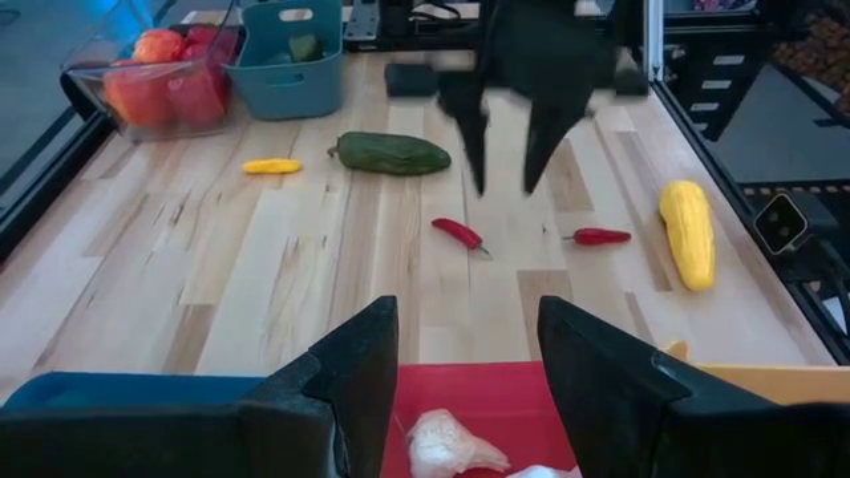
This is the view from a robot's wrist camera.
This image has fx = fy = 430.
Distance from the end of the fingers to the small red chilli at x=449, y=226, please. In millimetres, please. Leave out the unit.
309
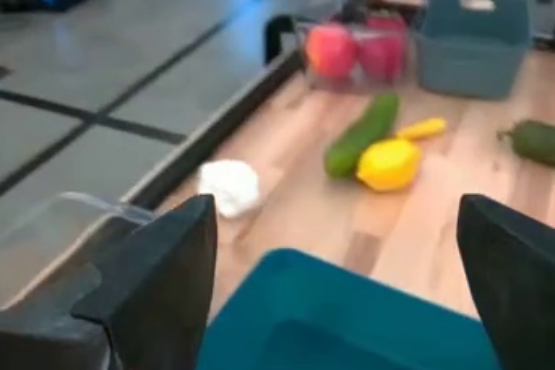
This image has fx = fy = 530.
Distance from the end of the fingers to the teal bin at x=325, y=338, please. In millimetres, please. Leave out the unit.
327
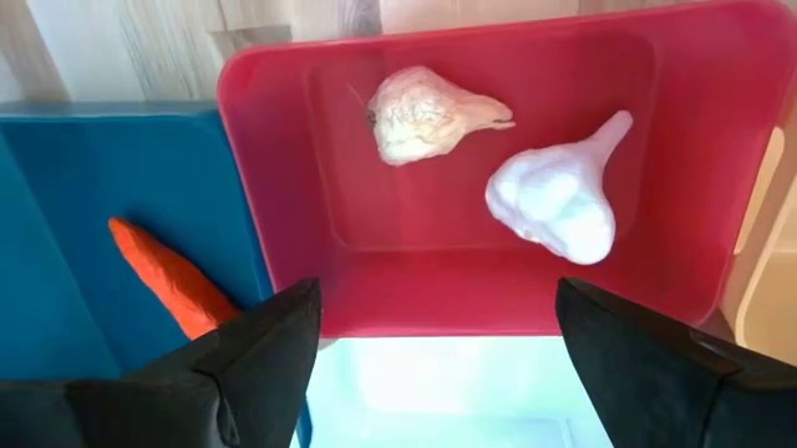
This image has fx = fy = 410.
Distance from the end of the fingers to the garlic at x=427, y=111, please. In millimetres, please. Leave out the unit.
85
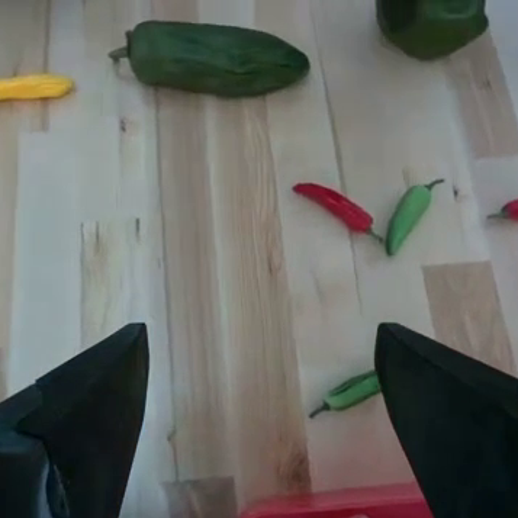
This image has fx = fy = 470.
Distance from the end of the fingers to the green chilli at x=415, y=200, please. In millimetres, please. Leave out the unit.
232
